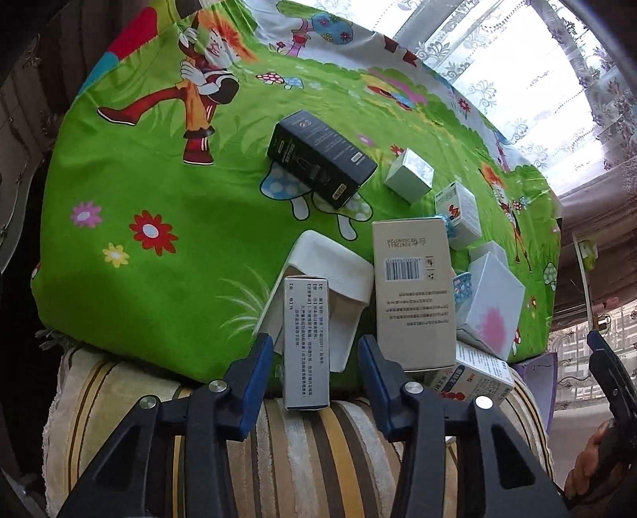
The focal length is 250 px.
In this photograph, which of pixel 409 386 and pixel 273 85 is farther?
pixel 273 85

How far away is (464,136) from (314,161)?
1.618 ft

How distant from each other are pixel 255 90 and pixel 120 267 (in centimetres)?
24.0

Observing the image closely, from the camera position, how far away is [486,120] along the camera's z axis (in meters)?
0.470

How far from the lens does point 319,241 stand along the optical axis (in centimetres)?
16.3

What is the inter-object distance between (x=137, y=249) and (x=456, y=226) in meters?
0.281

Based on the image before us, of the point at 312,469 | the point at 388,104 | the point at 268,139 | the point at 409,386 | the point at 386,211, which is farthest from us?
the point at 388,104

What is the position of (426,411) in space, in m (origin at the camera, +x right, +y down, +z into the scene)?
(0.035, 0.042, 0.062)

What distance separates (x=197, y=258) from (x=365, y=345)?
4.70 inches

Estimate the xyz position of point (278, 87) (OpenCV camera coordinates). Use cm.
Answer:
(-4.4, -23.1, 23.5)

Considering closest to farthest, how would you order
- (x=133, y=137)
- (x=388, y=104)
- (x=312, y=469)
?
1. (x=312, y=469)
2. (x=133, y=137)
3. (x=388, y=104)

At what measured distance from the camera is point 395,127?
29.9 cm

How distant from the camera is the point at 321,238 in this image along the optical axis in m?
0.165

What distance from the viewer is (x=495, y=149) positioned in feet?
1.558

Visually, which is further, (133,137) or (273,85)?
(273,85)

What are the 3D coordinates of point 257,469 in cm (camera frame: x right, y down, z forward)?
(-2.7, 9.3, 8.9)

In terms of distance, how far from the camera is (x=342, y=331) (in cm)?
16.9

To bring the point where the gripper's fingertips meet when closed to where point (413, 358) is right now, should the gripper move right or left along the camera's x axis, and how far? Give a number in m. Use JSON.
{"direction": "right", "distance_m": 0.060}

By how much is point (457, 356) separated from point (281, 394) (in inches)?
5.13

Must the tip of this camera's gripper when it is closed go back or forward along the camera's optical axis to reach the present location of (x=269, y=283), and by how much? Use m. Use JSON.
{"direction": "forward", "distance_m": 0.037}

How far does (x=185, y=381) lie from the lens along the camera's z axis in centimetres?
13.2

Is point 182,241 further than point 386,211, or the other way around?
point 386,211

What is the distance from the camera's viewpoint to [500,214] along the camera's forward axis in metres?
0.371

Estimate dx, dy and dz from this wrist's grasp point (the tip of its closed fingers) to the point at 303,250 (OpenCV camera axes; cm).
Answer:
(-0.7, -5.1, 2.6)

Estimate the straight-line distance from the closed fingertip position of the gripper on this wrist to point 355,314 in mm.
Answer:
48

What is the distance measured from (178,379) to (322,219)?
0.525 feet

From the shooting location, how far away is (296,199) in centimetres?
19.2
